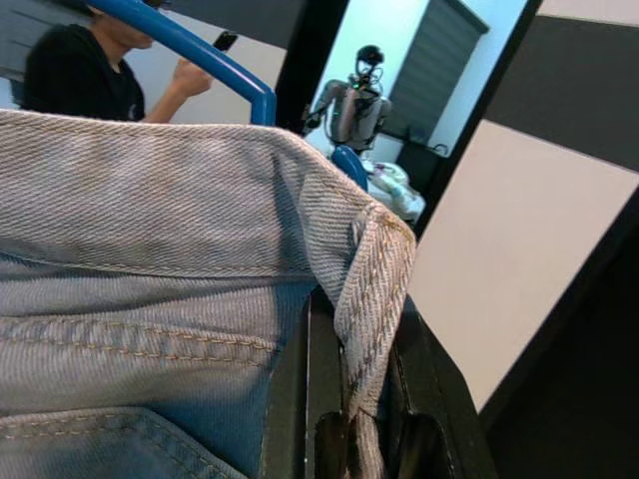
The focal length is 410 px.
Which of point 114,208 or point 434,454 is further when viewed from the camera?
point 114,208

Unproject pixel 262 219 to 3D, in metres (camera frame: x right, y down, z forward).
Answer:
(-0.014, -0.004, 0.100)

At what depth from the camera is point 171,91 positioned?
3.139ft

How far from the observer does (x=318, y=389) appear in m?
0.067

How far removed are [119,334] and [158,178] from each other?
1.72 inches

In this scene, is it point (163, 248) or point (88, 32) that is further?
point (88, 32)

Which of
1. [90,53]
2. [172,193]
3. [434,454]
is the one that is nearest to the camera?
[434,454]

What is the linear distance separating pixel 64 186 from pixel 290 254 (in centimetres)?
5.6

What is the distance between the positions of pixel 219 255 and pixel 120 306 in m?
0.030

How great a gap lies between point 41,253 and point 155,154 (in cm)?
4.1

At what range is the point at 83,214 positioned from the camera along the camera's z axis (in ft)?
0.324

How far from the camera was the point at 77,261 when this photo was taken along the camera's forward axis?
0.107 meters

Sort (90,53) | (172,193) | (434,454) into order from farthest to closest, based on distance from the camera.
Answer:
(90,53) > (172,193) > (434,454)

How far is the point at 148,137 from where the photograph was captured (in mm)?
101

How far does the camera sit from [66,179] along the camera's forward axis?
0.096m

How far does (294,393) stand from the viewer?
0.068 meters

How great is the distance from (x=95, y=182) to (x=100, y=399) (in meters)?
0.060

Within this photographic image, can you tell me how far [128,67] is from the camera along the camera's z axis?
1000 millimetres

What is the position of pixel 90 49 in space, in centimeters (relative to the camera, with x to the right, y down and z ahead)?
(-53.6, -43.3, 94.6)

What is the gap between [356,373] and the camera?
2.86 inches

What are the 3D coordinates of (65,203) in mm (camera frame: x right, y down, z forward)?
(-61, -7, 97)

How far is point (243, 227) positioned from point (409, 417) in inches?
2.27

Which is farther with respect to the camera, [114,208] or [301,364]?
[114,208]
